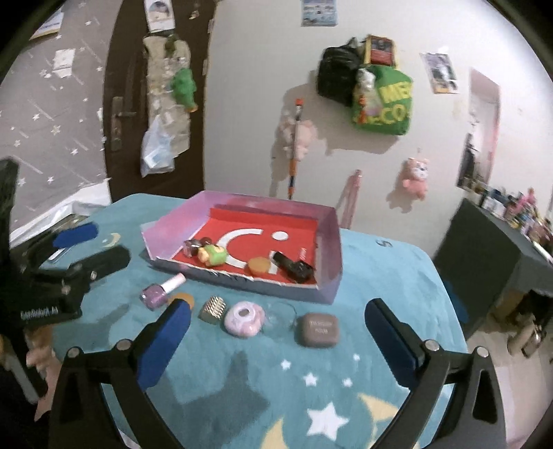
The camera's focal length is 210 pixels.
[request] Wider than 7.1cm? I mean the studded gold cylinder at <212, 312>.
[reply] no
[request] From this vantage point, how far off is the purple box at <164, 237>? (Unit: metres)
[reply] 0.360m
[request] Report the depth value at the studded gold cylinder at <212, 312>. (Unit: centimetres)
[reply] 24.7cm
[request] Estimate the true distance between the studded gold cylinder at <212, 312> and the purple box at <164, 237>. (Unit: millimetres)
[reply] 198mm
